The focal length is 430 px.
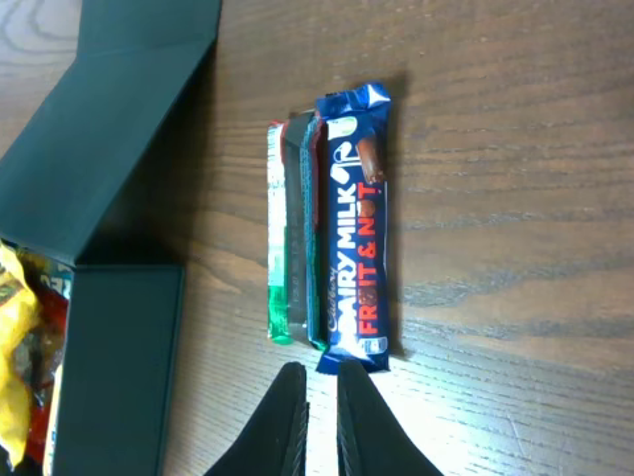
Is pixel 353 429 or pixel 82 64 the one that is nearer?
pixel 353 429

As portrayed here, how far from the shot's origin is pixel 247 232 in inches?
11.00

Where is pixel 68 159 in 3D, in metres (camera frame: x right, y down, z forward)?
(-0.183, -0.058, 0.313)

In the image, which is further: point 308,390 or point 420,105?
point 308,390

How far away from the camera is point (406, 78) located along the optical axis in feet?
0.72

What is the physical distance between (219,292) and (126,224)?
0.403 ft

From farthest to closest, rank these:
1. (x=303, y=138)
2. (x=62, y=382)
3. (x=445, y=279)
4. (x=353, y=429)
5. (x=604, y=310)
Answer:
(x=62, y=382) → (x=303, y=138) → (x=445, y=279) → (x=604, y=310) → (x=353, y=429)

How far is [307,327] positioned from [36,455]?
263mm

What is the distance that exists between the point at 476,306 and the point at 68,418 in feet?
0.80

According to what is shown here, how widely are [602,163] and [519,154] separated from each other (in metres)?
0.03

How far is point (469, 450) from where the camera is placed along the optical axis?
0.645 feet

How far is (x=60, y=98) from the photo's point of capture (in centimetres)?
38.2

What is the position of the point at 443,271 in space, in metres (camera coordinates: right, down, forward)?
(0.061, 0.016, 0.206)

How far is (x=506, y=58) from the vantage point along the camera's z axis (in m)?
0.19

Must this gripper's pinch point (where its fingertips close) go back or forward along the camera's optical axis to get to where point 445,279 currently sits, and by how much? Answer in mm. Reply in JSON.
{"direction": "forward", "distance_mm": 111}

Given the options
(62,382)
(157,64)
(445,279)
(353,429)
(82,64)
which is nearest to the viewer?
(353,429)

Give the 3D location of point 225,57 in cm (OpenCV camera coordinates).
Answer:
(-6.4, -12.6, 29.7)

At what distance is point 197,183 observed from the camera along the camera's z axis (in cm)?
30.8

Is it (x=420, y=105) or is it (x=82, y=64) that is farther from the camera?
(x=82, y=64)

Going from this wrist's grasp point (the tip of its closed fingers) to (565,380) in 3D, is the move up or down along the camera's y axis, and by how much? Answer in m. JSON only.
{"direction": "down", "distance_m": 0.024}

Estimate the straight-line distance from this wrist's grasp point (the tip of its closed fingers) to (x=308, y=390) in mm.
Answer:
162

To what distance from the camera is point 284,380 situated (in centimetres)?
8.2

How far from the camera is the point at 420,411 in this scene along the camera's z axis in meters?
0.21

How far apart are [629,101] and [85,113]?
35.7 centimetres

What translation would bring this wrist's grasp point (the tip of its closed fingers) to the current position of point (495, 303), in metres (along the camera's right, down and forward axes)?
(0.081, -0.005, 0.097)

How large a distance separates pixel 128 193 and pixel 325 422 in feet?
0.80

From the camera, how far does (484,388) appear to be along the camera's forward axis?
0.637ft
